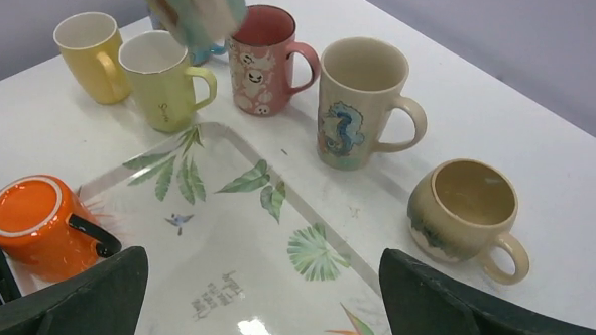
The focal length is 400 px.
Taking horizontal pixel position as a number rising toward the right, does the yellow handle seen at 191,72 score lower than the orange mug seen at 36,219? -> no
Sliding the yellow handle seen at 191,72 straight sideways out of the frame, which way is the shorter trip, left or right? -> left
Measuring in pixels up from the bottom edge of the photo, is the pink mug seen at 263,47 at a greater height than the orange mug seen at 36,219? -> yes
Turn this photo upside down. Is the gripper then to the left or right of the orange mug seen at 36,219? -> left
